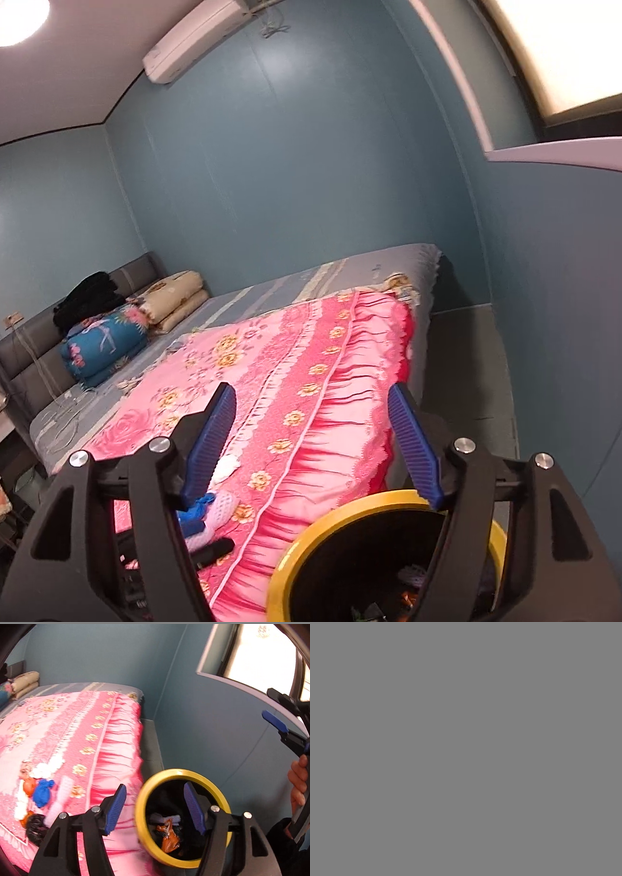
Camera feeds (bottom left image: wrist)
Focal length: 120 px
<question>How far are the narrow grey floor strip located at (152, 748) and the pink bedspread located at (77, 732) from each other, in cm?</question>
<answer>91.2</answer>
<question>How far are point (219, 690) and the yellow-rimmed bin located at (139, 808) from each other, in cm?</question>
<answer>62.2</answer>
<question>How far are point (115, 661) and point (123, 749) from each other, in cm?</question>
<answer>141.7</answer>
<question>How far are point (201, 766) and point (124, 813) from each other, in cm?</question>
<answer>46.0</answer>
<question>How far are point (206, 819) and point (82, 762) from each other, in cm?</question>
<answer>38.9</answer>
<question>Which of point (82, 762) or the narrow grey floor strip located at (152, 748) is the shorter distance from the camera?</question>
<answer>point (82, 762)</answer>
